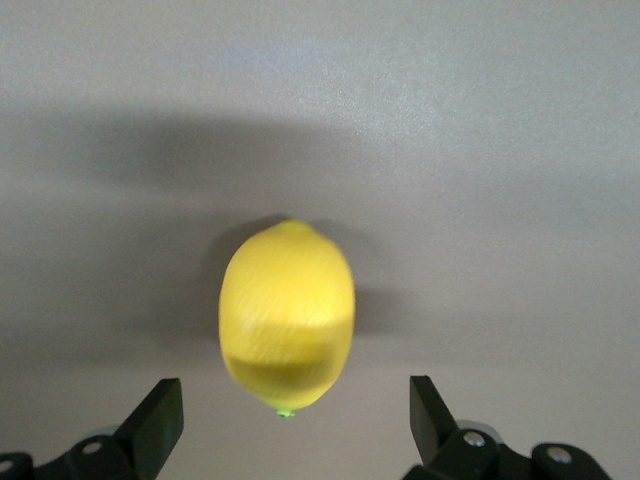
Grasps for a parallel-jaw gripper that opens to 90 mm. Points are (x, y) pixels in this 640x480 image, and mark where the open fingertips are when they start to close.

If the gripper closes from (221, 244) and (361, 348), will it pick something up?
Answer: Yes

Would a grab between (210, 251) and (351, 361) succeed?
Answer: Yes

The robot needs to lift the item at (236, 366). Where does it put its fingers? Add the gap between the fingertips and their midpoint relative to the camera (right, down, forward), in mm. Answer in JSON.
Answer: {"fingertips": [[199, 305], [373, 313]], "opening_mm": 83, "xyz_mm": [-16, 32, 184]}

